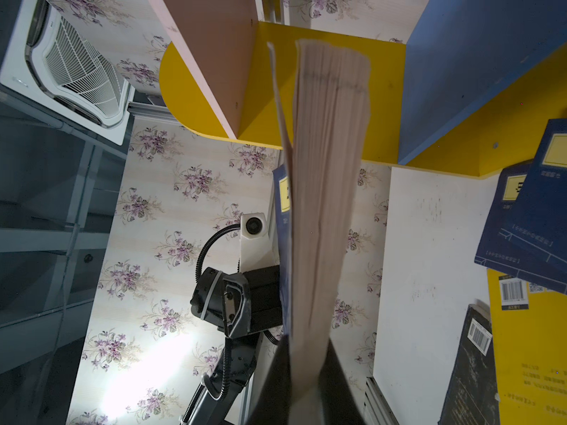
1. Depth estimate for point column 515, row 299, please. (Unit: metres)
0.256 meters.
2. Give me the depth of point column 318, row 153. (Unit: metres)
0.068 meters.
3. How far is point column 380, row 303 away from point column 318, row 153 in metres?
0.774 meters.
4. Which is closer: point column 227, row 41, point column 145, row 208?
Point column 227, row 41.
